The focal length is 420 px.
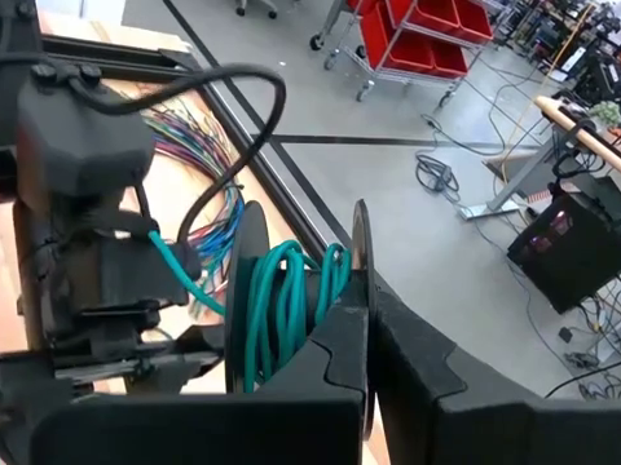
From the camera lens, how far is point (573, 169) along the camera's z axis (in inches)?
88.43

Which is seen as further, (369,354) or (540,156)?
(540,156)

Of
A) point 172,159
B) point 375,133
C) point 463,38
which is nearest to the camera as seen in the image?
point 172,159

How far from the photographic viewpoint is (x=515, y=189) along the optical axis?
2.64 m

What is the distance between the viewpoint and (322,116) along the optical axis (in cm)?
264.2

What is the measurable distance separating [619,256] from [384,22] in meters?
2.09

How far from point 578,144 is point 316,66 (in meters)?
1.95

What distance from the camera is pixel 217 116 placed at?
0.69m

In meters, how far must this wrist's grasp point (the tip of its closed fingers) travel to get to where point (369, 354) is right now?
0.02

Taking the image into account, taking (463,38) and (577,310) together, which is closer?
(577,310)

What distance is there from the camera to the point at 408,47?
3057mm

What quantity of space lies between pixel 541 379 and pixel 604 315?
2.632 ft

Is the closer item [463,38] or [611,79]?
[611,79]

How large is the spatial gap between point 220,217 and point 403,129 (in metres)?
2.73

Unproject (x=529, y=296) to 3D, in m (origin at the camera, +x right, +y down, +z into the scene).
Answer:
(1.171, 0.342, 2.175)

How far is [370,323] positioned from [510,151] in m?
3.92

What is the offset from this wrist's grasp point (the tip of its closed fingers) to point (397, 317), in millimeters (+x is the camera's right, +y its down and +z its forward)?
(2, -2, -23)

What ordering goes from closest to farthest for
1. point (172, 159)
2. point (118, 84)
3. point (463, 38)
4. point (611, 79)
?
point (172, 159), point (118, 84), point (611, 79), point (463, 38)

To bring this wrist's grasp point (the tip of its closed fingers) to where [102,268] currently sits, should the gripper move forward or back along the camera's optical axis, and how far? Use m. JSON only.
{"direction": "forward", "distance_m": 0.095}

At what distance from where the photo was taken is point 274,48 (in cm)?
308.9

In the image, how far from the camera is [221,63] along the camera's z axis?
257.5 cm

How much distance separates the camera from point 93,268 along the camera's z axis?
0.20 m

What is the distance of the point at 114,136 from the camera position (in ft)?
0.71

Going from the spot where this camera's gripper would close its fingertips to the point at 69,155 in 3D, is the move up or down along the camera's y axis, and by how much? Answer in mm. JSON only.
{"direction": "up", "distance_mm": 55}

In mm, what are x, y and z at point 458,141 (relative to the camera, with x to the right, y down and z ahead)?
(1204, -741, 3349)

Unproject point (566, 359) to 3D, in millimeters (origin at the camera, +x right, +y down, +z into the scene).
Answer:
(1210, 603, 1913)

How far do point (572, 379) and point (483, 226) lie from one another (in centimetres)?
98.0
